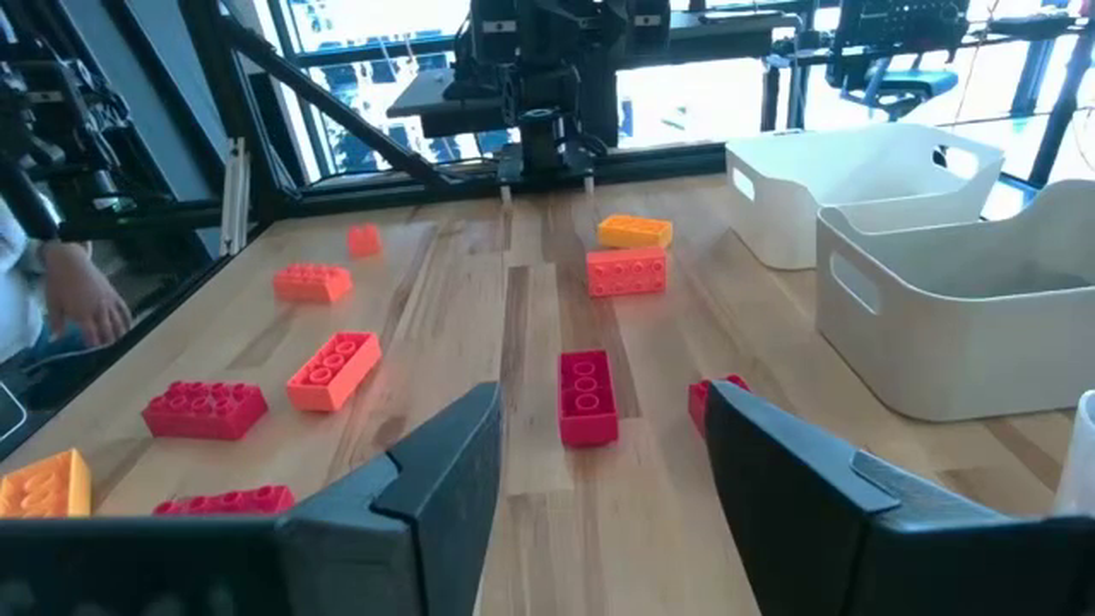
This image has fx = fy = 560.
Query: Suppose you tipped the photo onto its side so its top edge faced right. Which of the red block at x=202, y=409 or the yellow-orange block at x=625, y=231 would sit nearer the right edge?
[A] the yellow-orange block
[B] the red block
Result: [A]
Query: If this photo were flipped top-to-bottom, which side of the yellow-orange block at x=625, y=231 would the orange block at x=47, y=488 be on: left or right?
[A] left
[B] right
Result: [A]
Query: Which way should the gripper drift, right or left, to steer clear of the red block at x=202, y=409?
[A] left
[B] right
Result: [B]
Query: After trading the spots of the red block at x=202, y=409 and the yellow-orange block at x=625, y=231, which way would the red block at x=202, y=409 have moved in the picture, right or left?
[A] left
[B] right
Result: [B]
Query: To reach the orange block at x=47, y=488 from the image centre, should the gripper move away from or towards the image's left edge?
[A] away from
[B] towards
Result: [B]
